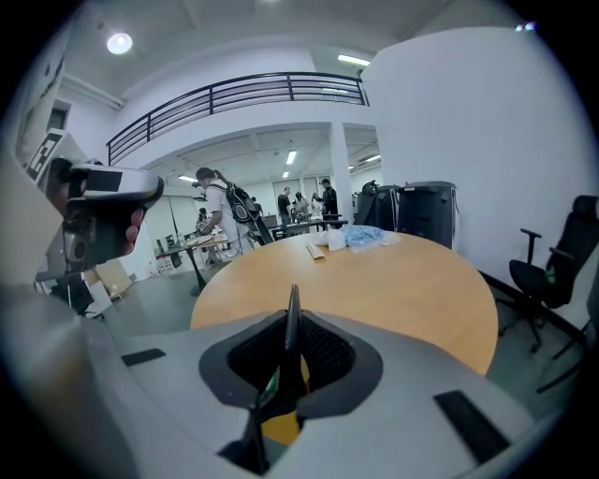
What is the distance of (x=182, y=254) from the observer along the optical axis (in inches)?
149.87

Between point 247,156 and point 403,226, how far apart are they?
12.243 ft

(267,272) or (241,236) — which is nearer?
(267,272)

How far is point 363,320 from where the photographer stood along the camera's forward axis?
0.240 meters

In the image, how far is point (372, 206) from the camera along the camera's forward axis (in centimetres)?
132.6

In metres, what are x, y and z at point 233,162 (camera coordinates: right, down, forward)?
(-1.781, -2.125, 3.379)

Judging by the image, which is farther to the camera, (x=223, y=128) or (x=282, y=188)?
(x=282, y=188)

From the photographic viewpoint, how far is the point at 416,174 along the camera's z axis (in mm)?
1616

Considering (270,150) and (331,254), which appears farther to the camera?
(270,150)

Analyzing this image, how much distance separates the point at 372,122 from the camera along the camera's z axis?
2.080 meters

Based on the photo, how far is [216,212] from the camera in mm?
1331

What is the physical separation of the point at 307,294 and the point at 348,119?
3.008 m

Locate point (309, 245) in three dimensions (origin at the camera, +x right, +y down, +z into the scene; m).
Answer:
(0.052, 0.027, 0.688)

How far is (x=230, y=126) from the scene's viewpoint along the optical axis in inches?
70.74

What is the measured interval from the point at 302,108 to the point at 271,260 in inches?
104.59

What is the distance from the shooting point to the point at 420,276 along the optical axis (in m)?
0.320

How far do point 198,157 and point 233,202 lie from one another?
253.5 centimetres

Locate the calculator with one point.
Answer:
(291, 329)
